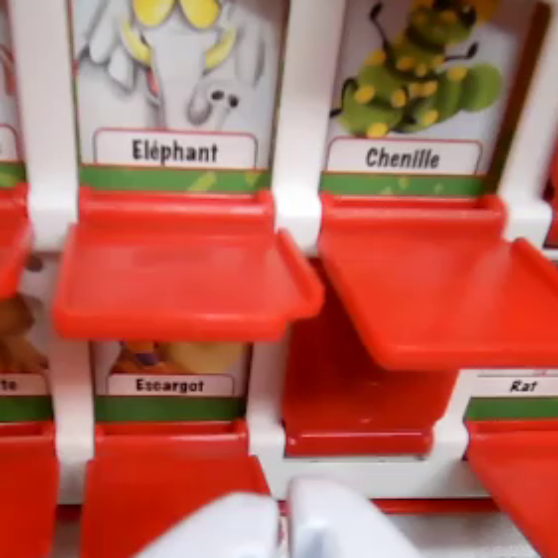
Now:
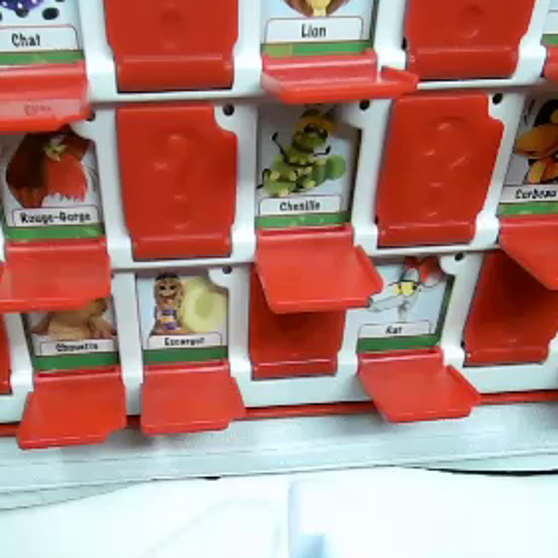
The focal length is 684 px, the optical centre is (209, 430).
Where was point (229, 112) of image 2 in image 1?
out of view
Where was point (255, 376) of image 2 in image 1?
[291, 452]
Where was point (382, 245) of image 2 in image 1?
[555, 241]
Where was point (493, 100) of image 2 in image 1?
out of view
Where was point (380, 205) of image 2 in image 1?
out of view
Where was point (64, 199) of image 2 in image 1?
out of view
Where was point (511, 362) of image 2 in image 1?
out of view
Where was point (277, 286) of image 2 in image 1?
[374, 309]
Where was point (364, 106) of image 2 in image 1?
out of view
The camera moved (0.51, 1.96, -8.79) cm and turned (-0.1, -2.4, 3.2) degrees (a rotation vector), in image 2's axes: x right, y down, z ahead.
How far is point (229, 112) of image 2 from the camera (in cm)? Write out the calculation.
In image 1: out of view, so can't triangulate
Estimated depth ≈ 16.4 cm
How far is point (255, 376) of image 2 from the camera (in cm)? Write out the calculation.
In image 1: (291, 452)
Lens distortion: small
Corrected for the turn = (291, 452) rotated by (0.1, 2.4, -3.2) degrees = (321, 445)
Disparity in y = 445 - 376 = 69 px
Pixels from centre = 445 - 430 = 15 px
Depth = (focal length * move down - pixels from centre * move ahead) / disparity = (684 * 1.96 - 15 * (-8.79)) / 69 = (1340.64 - (-131.85)) / 69 = 1472.49 / 69 = 21.3 cm
